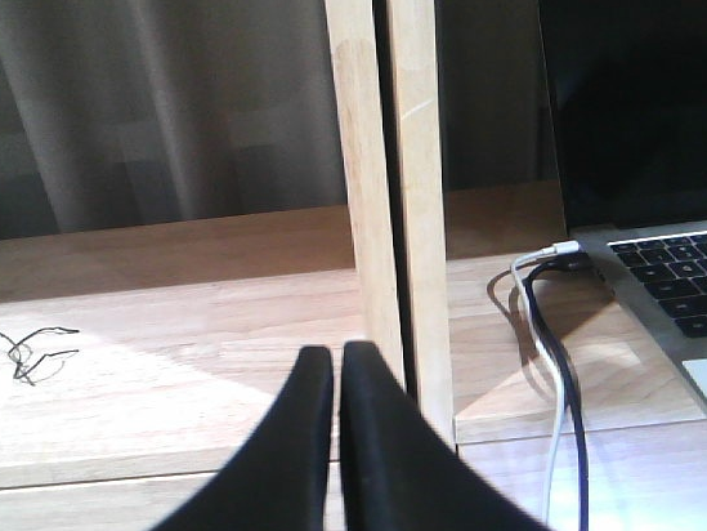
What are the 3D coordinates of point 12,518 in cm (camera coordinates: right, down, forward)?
(-19.4, 14.4, 37.1)

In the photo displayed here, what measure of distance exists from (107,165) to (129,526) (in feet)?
1.314

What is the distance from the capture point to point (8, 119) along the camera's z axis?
2.081 feet

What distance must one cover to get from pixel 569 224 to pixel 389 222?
0.805ft

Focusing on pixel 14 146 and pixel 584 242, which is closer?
pixel 584 242

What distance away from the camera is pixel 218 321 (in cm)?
45.2

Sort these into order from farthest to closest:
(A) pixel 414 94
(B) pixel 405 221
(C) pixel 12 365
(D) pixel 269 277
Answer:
(D) pixel 269 277 → (C) pixel 12 365 → (B) pixel 405 221 → (A) pixel 414 94

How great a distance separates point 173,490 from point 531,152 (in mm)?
478

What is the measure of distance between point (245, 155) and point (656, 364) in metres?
0.443

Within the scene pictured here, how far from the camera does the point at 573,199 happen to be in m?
0.484

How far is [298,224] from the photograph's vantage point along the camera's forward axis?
589mm

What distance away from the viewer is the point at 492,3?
58.6cm

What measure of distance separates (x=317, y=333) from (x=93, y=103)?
373 mm

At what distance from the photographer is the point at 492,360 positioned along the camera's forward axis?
0.387 meters

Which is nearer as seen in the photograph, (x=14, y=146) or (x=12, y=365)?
(x=12, y=365)

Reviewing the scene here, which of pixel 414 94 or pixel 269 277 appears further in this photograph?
pixel 269 277

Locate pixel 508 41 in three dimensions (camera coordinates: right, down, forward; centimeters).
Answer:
(14.7, -21.3, 60.5)

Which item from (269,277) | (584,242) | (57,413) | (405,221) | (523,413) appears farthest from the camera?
(269,277)

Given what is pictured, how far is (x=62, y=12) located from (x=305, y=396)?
0.613 metres

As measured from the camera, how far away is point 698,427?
0.355 metres

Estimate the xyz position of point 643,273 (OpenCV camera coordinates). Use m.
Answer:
(0.188, 0.005, 0.425)

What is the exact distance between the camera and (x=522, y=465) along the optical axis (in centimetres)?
36.4

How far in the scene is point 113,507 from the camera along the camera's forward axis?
0.367m
